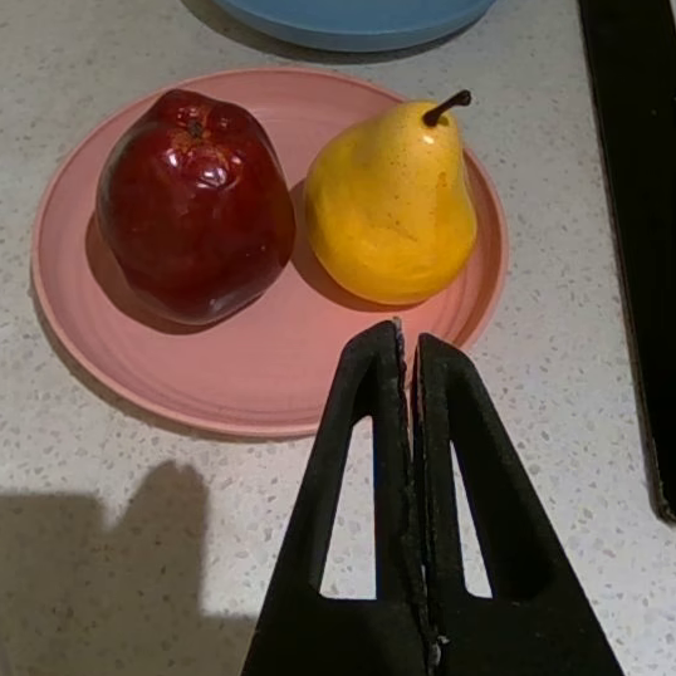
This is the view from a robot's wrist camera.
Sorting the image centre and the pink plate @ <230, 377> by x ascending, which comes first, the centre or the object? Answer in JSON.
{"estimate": "the object"}
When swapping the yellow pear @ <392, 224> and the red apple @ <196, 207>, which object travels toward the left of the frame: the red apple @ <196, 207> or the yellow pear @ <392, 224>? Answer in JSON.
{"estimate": "the yellow pear"}
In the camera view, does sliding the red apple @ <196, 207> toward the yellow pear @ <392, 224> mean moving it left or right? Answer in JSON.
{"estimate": "right"}
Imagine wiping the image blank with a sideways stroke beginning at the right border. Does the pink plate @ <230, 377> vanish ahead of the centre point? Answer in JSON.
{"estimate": "no"}
